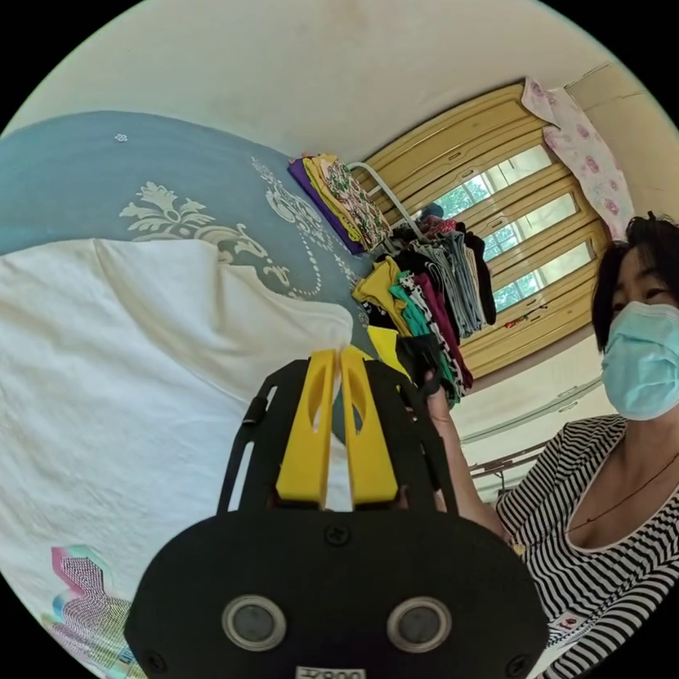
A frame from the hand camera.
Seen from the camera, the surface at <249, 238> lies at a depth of forty-four centimetres.
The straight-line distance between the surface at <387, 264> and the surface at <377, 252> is fifty-three centimetres.
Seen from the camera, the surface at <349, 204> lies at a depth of ninety-one centimetres.
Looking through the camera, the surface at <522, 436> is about two hundred nineteen centimetres away.
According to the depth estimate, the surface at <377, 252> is one hundred thirty-five centimetres from the camera.
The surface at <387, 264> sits eighty-eight centimetres from the camera.
